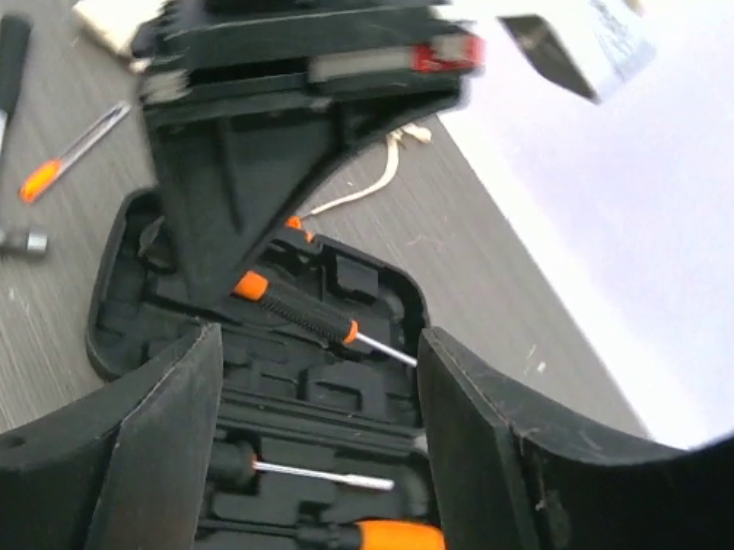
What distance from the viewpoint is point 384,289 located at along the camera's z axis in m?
0.482

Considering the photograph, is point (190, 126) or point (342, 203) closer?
point (190, 126)

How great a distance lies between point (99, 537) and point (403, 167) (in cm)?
57.4

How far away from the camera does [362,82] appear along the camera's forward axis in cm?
16.1

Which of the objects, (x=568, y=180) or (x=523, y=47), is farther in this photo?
(x=568, y=180)

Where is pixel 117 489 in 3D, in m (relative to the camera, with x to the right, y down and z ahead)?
(-0.034, 0.029, 0.075)

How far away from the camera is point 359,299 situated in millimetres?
455

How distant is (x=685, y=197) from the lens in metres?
0.580

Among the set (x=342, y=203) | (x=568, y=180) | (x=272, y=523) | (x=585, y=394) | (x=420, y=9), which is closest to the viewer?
(x=420, y=9)

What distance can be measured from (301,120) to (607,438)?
0.134 meters

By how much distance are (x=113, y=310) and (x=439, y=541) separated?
0.254 m

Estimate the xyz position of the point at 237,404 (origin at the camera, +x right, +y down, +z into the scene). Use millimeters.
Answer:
(-78, 77, 338)

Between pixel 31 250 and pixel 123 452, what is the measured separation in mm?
307

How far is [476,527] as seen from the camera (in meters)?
0.095

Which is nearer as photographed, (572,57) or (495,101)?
(572,57)

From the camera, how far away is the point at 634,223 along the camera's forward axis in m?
0.618

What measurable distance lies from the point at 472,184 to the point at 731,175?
251mm

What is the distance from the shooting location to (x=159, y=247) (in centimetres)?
37.6

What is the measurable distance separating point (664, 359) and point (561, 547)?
0.639 metres

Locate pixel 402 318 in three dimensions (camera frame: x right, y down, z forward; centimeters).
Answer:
(2.8, 3.6, 48.2)

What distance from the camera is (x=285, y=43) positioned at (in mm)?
147

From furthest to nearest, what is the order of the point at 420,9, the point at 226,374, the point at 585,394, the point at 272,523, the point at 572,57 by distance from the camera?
the point at 585,394 → the point at 226,374 → the point at 272,523 → the point at 572,57 → the point at 420,9

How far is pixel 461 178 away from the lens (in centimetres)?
67.1
